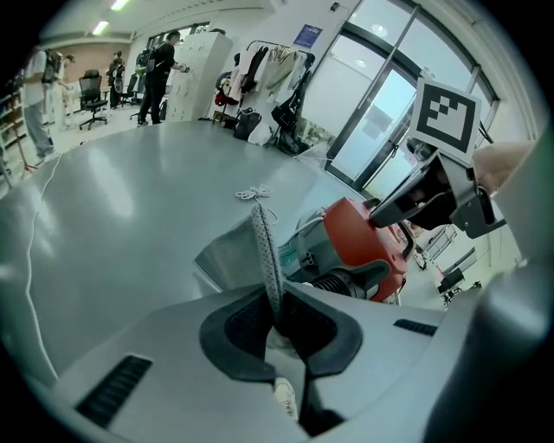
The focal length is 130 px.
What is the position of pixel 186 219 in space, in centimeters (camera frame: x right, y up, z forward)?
(-39.2, 0.3, 51.2)

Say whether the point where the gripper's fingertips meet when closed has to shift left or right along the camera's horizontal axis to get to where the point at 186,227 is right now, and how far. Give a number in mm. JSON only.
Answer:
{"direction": "left", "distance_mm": 383}

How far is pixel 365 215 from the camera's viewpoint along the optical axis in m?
0.194

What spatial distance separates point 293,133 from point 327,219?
2212 mm

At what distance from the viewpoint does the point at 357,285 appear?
140 mm

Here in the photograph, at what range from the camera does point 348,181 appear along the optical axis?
2.446 m

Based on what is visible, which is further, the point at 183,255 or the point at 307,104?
the point at 307,104

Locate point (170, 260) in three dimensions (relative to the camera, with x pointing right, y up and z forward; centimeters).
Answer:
(-36.9, -14.0, 37.5)

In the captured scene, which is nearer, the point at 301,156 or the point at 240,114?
the point at 240,114

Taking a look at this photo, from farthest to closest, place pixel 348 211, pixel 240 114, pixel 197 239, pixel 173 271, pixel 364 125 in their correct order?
pixel 364 125 → pixel 240 114 → pixel 197 239 → pixel 173 271 → pixel 348 211

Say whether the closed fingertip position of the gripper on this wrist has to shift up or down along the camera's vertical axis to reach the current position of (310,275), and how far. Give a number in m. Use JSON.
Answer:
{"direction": "down", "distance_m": 0.042}

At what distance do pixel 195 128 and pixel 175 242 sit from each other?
5.587ft

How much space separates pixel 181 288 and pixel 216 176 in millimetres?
716

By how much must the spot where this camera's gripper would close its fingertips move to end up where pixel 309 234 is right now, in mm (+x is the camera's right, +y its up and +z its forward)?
(55, 25, 134)

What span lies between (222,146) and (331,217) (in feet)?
4.661

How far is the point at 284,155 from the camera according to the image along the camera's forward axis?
192.4cm

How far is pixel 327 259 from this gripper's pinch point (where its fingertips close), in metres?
0.118

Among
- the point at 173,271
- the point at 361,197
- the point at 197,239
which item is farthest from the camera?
the point at 361,197

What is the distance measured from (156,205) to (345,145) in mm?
2814

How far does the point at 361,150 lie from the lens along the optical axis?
81.04 inches

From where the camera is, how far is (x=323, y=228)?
0.225m

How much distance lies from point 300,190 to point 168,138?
140.2 centimetres

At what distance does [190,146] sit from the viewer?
0.962 meters

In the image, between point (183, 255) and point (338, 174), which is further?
point (338, 174)

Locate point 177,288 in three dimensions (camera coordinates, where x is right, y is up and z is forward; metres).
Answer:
(-0.312, -0.218, 0.332)

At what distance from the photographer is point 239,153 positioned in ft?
4.107

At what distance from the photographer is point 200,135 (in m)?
1.227
